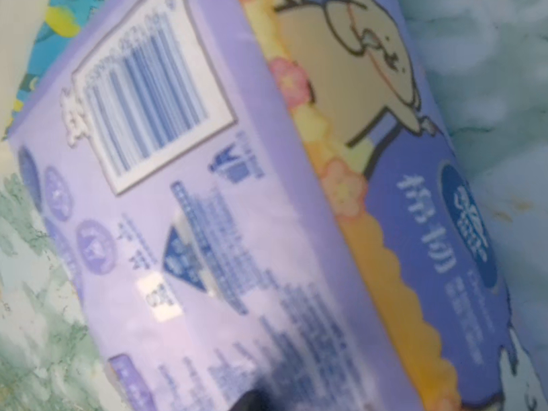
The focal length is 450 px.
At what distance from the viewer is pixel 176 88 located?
79 millimetres

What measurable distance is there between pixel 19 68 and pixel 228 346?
0.441ft

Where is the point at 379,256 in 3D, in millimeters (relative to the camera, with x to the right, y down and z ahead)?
(17, 8, 70)

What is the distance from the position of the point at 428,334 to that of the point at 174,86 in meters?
0.056

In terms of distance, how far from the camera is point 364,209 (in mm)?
70

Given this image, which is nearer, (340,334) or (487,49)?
(340,334)

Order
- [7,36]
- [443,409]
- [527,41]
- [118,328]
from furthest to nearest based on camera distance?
[7,36]
[118,328]
[527,41]
[443,409]

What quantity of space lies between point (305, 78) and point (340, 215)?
2.1 cm

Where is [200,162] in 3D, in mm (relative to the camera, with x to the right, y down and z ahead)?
(-11, -7, 81)

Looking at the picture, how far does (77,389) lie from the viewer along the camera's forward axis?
1.098ft

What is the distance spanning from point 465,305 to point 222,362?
0.046 metres

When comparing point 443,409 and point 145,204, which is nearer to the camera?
point 443,409

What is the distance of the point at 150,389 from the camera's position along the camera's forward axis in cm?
11.2

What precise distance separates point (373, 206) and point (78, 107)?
0.201ft

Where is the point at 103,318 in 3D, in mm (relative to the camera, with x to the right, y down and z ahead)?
(-34, 22, 115)

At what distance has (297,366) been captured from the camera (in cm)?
8.0

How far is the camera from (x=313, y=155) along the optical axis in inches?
2.74

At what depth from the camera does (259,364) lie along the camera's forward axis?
0.284 ft

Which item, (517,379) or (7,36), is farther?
(7,36)

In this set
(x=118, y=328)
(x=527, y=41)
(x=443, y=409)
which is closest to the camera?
(x=443, y=409)

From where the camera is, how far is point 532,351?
11.1 centimetres

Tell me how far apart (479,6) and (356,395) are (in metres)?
0.084

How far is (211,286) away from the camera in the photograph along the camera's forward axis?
0.088m
